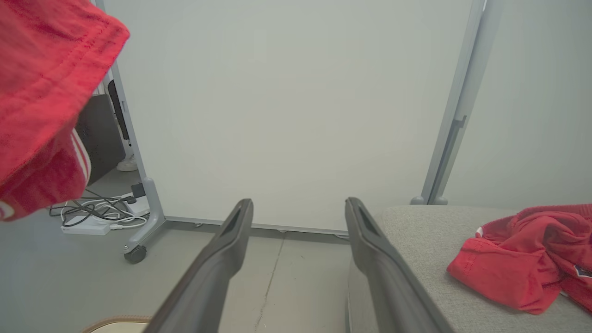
> what depth is the surface at (264, 40) at
Give it in cm.
60.0
> what depth is the surface at (508, 103) at
Give it in cm.
59.9
> what depth is the surface at (495, 156) at
Give it in cm.
66.6
> what depth is the surface at (526, 161) at
Give it in cm.
65.8
> what depth is the surface at (255, 299) at
Give it in cm.
66.6
